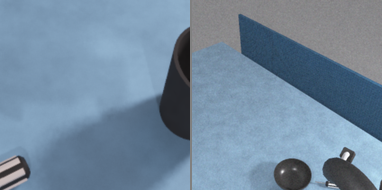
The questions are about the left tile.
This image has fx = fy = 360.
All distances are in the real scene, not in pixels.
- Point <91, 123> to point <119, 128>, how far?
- ~2.6 cm
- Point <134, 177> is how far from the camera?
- ~31.8 cm
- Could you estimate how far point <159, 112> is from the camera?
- ~35.1 cm
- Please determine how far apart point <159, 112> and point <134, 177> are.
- ~6.9 cm
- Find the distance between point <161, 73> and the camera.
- ~37.5 cm
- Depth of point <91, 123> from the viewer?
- ~33.7 cm
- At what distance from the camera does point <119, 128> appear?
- ~33.9 cm
